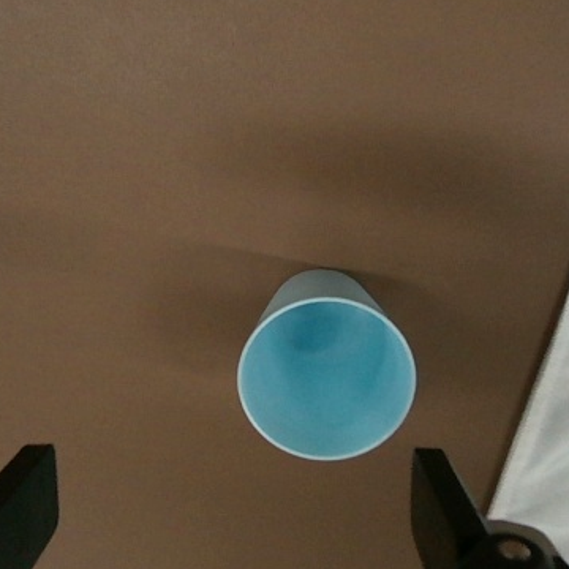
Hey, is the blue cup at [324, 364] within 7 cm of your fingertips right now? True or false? false
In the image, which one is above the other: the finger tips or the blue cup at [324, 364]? the blue cup at [324, 364]
